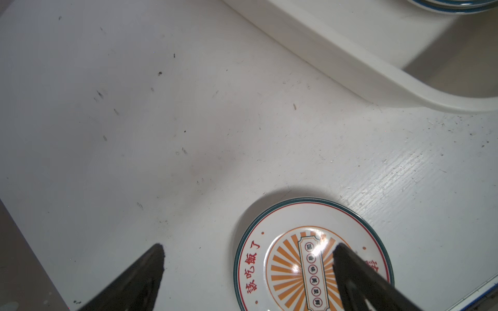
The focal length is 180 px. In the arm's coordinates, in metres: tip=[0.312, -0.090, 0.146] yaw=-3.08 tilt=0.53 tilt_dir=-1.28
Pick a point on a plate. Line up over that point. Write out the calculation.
Plate: pixel (284, 277)
Where the gripper would land: (259, 198)
Error right in the picture ≈ 0.030 m
Error up in the picture ≈ -0.091 m
Picture right, in the arm's axes = (cos(yaw), sin(yaw)) = (cos(-3.08), sin(-3.08)) = (-0.998, -0.062)
Picture up, in the arm's axes = (-sin(yaw), cos(yaw)) = (0.062, -0.998)
Move = error right × picture right + error up × picture up = 0.030 × (-0.998, -0.062) + (-0.091) × (0.062, -0.998) = (-0.036, 0.089) m
New position = tip + move = (0.312, -0.090) + (-0.036, 0.089) = (0.276, -0.001) m
Distance to move = √((-0.036)² + 0.089²) = 0.096 m
Lined up before moving (within 0.02 m)? 0.096 ≥ 0.02, so no
